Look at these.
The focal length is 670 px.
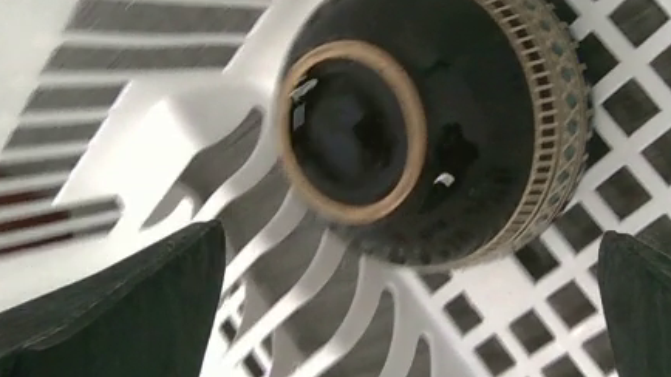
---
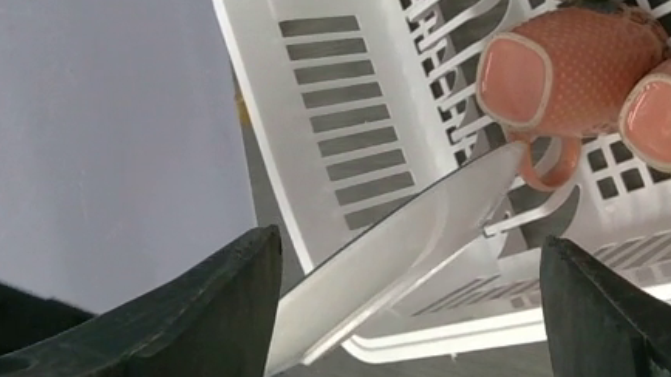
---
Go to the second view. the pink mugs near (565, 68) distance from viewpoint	0.34 m
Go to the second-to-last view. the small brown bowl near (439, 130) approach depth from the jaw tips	0.05 m
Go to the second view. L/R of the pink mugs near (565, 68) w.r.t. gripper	right
